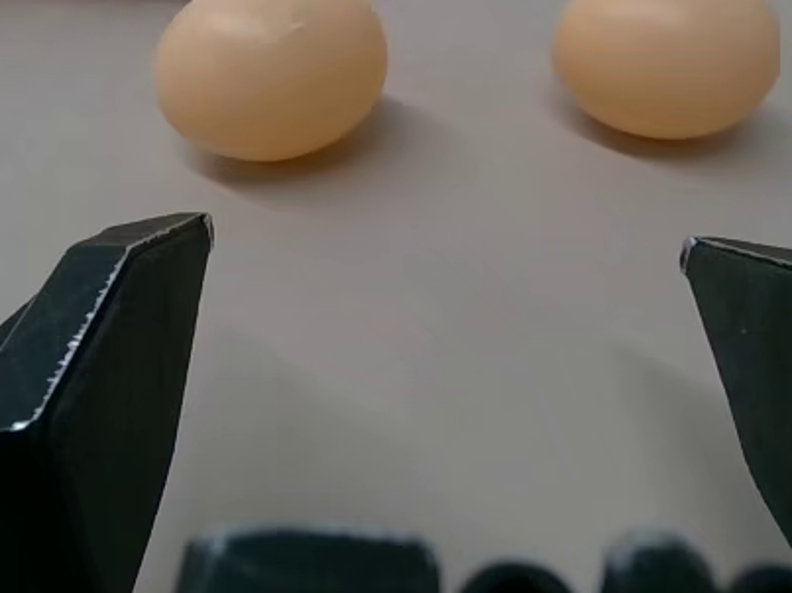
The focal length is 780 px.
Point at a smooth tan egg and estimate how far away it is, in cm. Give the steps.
Pixel: (270, 67)
Edge pixels: (156, 64), (386, 64)
Size in the image = 386 - 156 = 230 px
Actual size ≈ 4.7 cm
Depth = focal length · actual size / size in the image = 780 · 4.7 / 230 = 15.9 cm
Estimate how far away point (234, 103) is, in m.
0.15
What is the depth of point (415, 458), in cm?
11.3
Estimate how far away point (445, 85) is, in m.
0.19
